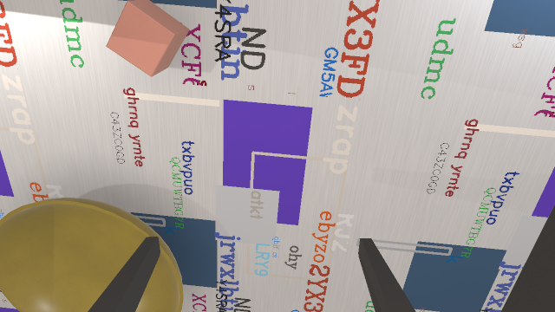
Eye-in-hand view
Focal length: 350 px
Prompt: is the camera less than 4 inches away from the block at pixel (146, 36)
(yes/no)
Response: no

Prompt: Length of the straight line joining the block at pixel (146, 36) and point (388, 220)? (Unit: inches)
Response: approximately 8.8 inches

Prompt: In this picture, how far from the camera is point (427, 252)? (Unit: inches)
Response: approximately 11.6 inches

